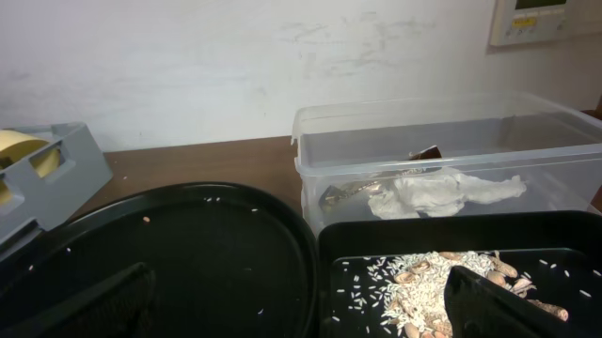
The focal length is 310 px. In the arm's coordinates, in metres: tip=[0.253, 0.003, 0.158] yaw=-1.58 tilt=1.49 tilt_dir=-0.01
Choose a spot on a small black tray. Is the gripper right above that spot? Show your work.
Small black tray: pixel (557, 238)
Where the gripper would land: below the picture
Error right in the picture ≈ 0.242 m
Error up in the picture ≈ 0.164 m
Picture right, in the arm's axes = (cos(yaw), sin(yaw)) = (cos(-1.58), sin(-1.58)) = (-0.009, -1.000)
Picture up, in the arm's axes = (-sin(yaw), cos(yaw)) = (1.000, -0.009)
Move = error right × picture right + error up × picture up = 0.242 × (-0.009, -1.000) + 0.164 × (1.000, -0.009) = (0.162, -0.243) m
Target = tip + move = (0.253, 0.003) + (0.162, -0.243) = (0.415, -0.240) m
Distance to move = √(0.162² + (-0.243)²) = 0.292 m
Lined up (within 0.02 m)? 0.292 ≥ 0.02, so no
